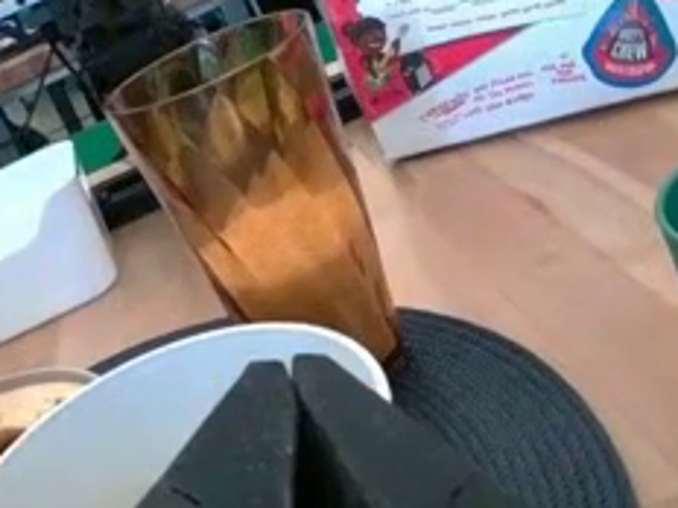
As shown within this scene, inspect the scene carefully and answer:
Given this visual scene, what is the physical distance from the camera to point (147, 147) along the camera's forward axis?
1.220 feet

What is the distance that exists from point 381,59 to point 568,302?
0.801 feet

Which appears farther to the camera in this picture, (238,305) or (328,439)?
(238,305)

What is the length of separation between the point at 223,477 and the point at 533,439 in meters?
0.30

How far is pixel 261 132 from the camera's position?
37.0 cm

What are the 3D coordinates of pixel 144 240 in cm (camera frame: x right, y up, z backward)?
(-14.6, 1.0, -69.8)

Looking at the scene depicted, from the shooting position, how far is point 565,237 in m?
0.48

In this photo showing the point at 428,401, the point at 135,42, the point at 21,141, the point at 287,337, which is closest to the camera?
the point at 287,337

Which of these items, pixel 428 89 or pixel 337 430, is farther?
pixel 428 89

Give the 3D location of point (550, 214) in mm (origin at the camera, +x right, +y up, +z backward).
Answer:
(106, 20, -509)

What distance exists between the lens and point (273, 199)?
383 mm

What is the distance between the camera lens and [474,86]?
23.84 inches

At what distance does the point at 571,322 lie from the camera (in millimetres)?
420

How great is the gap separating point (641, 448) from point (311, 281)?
13.8 centimetres

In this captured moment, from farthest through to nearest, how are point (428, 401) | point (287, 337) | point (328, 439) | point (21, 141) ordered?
point (21, 141) > point (428, 401) > point (287, 337) > point (328, 439)

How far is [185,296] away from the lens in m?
0.58

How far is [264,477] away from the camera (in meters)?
0.07

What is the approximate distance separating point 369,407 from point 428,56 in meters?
0.54

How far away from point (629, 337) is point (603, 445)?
6.7cm

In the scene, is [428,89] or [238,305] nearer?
[238,305]

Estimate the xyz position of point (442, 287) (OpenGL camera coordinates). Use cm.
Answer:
(4.9, -1.6, -48.0)

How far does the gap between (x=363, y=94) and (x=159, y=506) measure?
574 mm

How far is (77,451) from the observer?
349mm
